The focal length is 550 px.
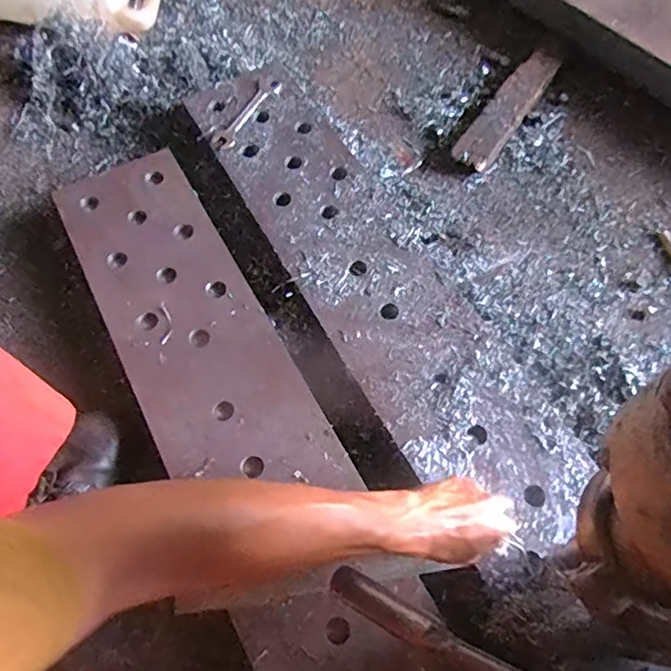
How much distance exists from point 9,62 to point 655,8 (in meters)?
1.16

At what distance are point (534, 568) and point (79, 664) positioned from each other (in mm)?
542

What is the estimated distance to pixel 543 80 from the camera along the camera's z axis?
1.02 meters

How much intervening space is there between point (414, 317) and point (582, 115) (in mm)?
602

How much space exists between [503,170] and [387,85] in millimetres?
284

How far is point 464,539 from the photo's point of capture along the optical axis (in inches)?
19.48

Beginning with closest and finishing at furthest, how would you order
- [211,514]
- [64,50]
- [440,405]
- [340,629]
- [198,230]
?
[211,514], [340,629], [440,405], [198,230], [64,50]

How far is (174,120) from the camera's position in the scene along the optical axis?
94.3 cm

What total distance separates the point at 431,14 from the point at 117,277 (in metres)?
0.84

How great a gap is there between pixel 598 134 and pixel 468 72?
271 millimetres

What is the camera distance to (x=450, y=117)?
1014mm

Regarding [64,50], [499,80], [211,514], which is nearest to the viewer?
[211,514]

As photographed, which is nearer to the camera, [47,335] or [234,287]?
[234,287]

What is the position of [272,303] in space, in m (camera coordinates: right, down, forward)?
(-0.092, -0.046, 0.801)

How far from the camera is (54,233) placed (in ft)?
2.90

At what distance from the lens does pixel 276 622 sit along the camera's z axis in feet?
1.92

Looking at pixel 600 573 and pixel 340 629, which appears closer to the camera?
pixel 600 573

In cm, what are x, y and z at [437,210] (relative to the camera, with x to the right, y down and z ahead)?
(17.2, -21.1, 93.2)

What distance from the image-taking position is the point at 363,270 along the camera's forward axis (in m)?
0.78

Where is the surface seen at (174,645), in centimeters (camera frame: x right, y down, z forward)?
(-19.7, 38.0, 67.7)

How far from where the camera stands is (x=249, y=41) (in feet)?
3.48

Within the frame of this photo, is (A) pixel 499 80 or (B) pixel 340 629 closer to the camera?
(B) pixel 340 629

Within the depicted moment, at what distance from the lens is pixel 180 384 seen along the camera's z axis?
701 mm
